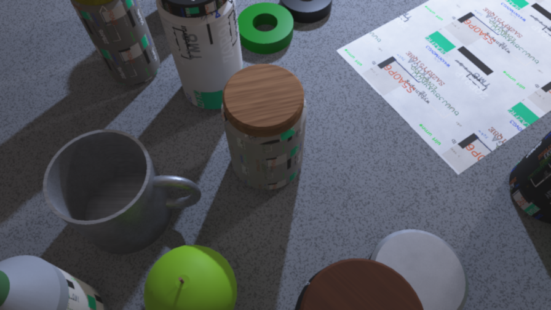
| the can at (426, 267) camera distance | 0.372 m. |
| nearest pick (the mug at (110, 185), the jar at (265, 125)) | The jar. |
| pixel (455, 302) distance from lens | 0.358 m. |
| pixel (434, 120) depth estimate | 0.488 m. |
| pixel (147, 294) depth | 0.342 m. |
